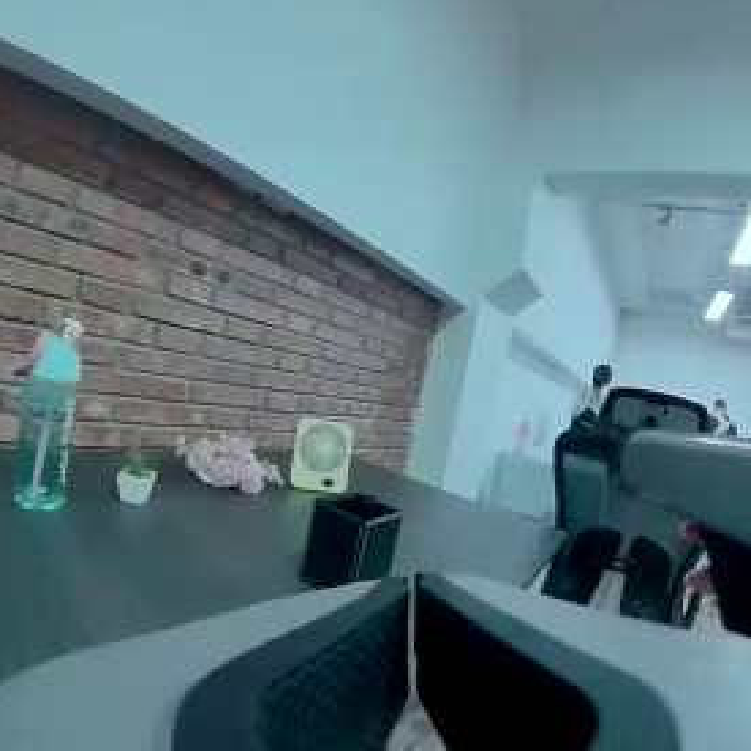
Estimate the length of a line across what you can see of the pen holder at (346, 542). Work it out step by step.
True size ≈ 10.9 cm
Edges: (309, 535), (392, 552)
Apparent size = √((392 − 309)² + (552 − 535)²) = 85 px
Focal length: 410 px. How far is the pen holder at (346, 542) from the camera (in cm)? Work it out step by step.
Distance from the camera = focal length × true size / apparent size = 410 × 10.9 / 85 = 52.6 cm
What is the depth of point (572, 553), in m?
1.132
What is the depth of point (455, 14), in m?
1.328
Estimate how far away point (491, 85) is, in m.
1.656
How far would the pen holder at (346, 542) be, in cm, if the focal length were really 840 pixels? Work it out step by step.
Distance from the camera = focal length × true size / apparent size = 840 × 10.9 / 85 = 107.7 cm
